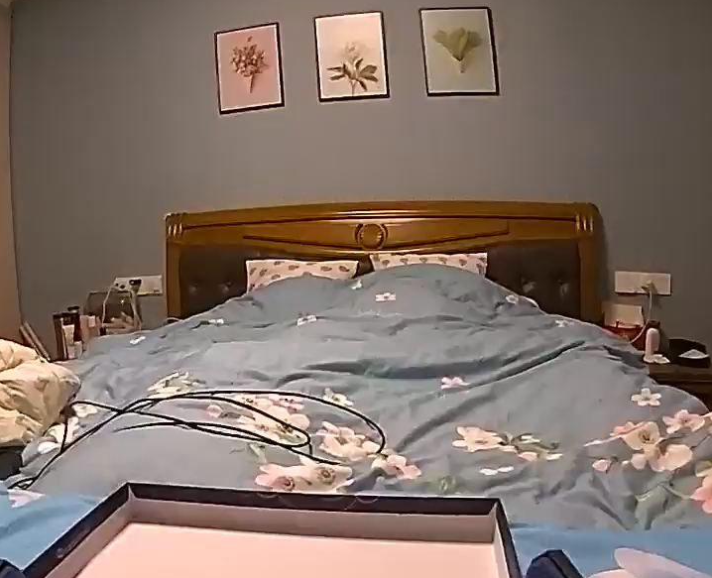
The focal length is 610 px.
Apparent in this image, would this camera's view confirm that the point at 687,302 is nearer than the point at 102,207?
Yes

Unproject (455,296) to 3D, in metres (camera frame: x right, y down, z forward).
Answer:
(0.338, 0.022, 2.053)

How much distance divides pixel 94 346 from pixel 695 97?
2544 mm

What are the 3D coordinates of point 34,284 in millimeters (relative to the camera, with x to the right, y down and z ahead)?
(-1651, -73, 2852)

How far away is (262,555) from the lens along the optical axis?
0.396 m

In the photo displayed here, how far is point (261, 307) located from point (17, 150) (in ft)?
5.804

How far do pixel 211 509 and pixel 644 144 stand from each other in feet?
7.922

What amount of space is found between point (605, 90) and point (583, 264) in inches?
29.35

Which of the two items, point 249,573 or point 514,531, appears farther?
point 514,531

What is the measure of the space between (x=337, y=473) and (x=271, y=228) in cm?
184.2

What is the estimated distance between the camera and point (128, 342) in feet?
5.972

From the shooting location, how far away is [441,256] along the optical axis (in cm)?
233.9

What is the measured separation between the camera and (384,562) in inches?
15.34

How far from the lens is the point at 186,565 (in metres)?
0.380

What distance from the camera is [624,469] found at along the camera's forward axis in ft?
2.555

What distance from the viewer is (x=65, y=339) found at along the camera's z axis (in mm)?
2456

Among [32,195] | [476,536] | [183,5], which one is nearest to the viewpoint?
[476,536]

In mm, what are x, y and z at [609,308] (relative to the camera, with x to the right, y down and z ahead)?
(1046, 48, 2364)

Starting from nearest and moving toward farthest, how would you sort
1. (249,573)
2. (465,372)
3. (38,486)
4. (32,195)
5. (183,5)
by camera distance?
(249,573)
(38,486)
(465,372)
(183,5)
(32,195)

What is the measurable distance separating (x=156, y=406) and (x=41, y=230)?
239.8cm

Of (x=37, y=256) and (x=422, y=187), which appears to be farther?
(x=37, y=256)

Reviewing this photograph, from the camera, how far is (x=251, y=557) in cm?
39.5

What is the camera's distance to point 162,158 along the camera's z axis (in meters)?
2.669
